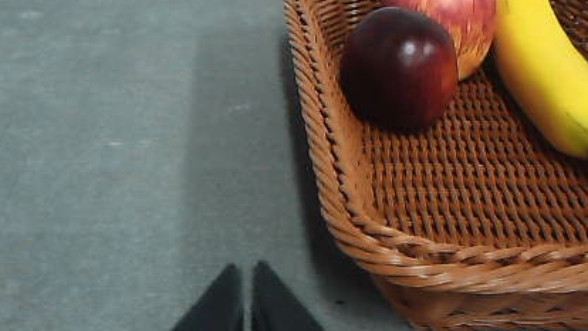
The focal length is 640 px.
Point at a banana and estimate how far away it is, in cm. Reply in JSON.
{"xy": [554, 84], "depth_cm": 33.9}
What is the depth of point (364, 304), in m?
0.268
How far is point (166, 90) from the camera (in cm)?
41.9
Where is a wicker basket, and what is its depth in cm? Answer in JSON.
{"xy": [479, 226], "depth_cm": 29.7}
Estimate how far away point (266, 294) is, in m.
0.106
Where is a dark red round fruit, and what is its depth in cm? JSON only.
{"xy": [399, 66], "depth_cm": 33.1}
